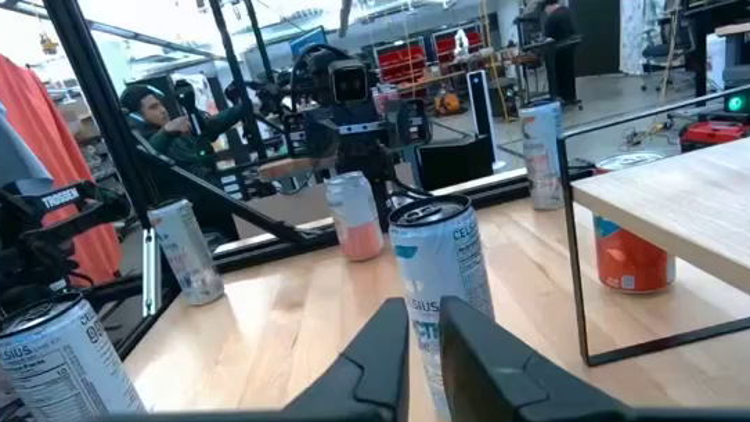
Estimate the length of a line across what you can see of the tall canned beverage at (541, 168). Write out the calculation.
True size ≈ 15.6 cm
Edges: (541, 101), (541, 209)
Size in pixels = 209 - 101 = 108 px
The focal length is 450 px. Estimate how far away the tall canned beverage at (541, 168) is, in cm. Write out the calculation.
Distance = focal length × true size / size in pixels = 450 × 15.6 / 108 = 65.0 cm
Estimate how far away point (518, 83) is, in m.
1.340
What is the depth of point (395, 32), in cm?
140.0
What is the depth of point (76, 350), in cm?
28.5
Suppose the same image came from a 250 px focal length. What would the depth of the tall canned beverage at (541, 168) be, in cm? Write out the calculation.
Distance = focal length × true size / size in pixels = 250 × 15.6 / 108 = 36.1 cm
